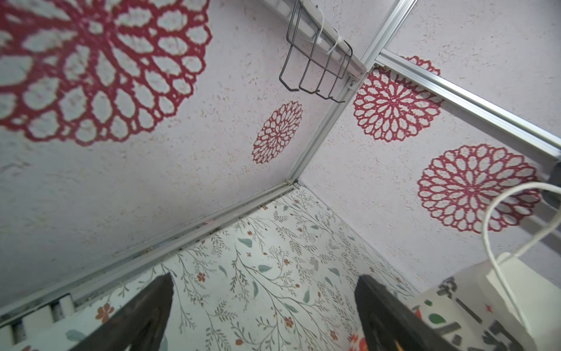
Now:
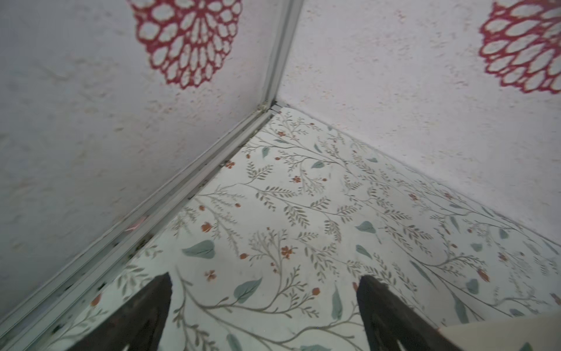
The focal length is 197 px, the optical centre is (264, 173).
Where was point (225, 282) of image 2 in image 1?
[254, 260]
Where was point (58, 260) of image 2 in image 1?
[178, 222]
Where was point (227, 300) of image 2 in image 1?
[254, 268]
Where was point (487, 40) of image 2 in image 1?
[421, 189]
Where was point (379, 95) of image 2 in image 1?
[362, 198]
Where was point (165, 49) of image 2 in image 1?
[259, 148]
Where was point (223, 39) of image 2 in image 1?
[281, 146]
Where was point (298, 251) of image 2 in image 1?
[292, 264]
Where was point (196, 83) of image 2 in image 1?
[262, 162]
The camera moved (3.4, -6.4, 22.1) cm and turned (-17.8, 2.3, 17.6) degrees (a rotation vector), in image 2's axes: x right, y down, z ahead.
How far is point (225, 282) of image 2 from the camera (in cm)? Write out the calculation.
Same point in image 1: (254, 260)
Lens distortion: small, but non-square pixels can throw off triangulation
Estimated depth ≈ 19.4 cm
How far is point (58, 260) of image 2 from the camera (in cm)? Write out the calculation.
Same point in image 1: (178, 222)
Lens distortion: small, but non-square pixels can throw off triangulation
Estimated depth ≈ 20.2 cm
